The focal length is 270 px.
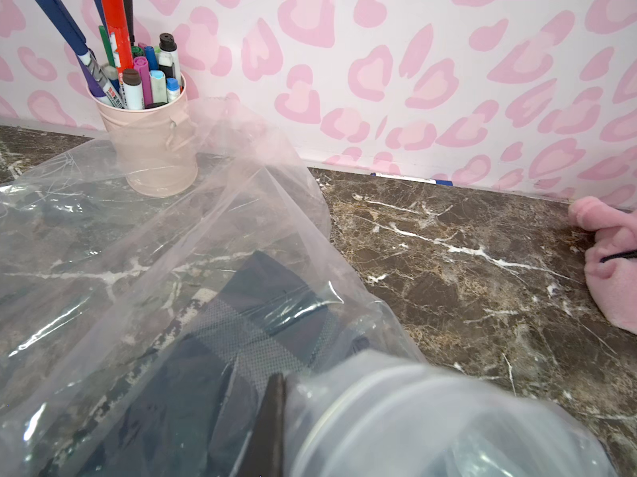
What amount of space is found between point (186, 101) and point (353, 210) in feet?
0.826

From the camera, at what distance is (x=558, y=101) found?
0.423 meters

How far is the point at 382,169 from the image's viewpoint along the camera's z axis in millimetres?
487

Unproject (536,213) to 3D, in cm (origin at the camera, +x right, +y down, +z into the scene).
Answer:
(36.1, -3.9, 50.1)

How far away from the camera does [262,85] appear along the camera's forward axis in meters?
0.361

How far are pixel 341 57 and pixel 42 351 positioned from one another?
1.438 ft

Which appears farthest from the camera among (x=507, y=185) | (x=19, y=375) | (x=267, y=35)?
(x=507, y=185)

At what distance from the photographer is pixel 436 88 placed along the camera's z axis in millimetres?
392

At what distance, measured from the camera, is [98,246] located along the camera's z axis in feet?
0.889

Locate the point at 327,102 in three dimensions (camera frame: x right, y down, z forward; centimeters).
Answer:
(1.0, -18.4, 38.9)

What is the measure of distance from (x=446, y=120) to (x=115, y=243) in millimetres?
481

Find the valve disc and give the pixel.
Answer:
(400, 409)

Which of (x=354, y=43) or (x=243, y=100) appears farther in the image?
(x=243, y=100)

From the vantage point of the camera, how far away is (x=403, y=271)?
0.363 m

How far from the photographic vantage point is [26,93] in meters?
0.331

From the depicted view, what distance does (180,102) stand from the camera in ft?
0.858

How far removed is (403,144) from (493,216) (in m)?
0.180

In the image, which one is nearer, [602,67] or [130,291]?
[130,291]
